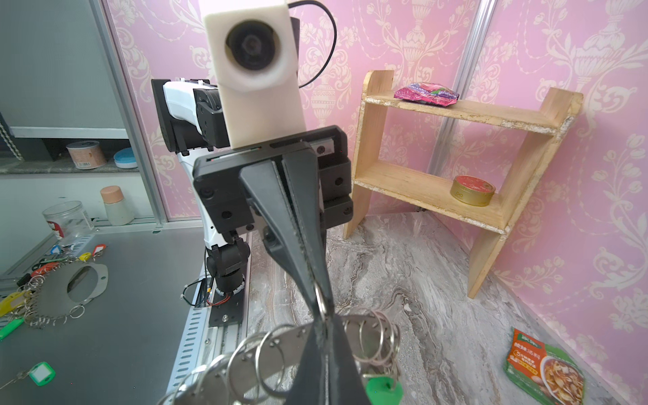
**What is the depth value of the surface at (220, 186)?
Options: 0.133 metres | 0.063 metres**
0.133 metres

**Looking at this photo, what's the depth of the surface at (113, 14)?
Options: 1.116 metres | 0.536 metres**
0.536 metres

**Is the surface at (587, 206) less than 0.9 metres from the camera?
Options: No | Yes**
Yes

